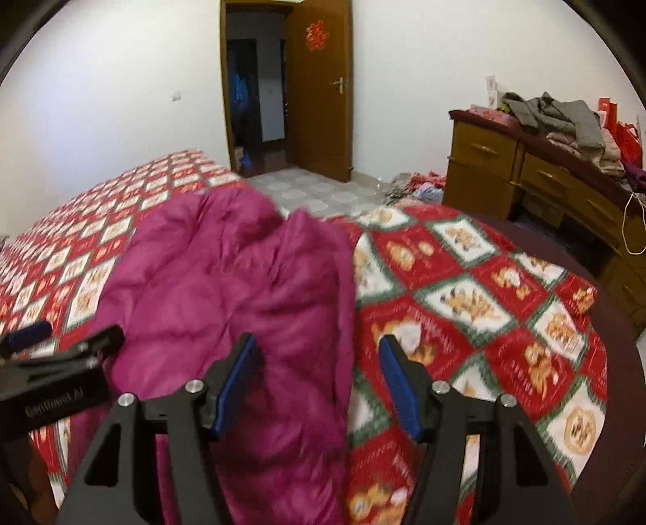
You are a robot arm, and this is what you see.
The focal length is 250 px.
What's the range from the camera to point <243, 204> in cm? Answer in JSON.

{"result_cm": 20.4}

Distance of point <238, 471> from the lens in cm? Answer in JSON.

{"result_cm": 7.2}

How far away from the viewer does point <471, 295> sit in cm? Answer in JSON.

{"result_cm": 22.6}

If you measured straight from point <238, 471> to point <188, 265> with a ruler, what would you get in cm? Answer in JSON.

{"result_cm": 13.3}

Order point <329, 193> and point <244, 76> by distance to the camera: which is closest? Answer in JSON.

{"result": "point <329, 193>"}

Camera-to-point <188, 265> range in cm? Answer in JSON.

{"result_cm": 15.7}

